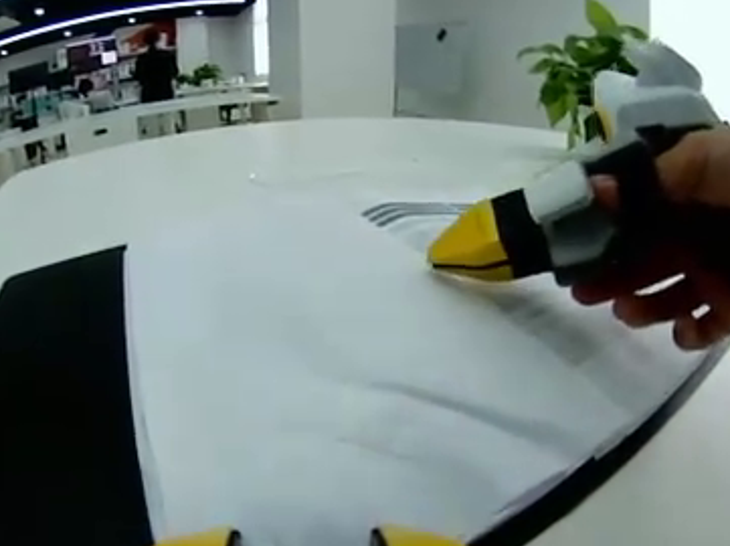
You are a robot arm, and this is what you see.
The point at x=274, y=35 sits 2.73 m from the camera.
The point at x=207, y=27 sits 5.79 m from the camera.
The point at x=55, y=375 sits 0.17 m from the camera.
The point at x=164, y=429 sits 0.14 m from the camera.
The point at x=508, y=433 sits 0.15 m from the camera.
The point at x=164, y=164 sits 0.60 m from the camera.
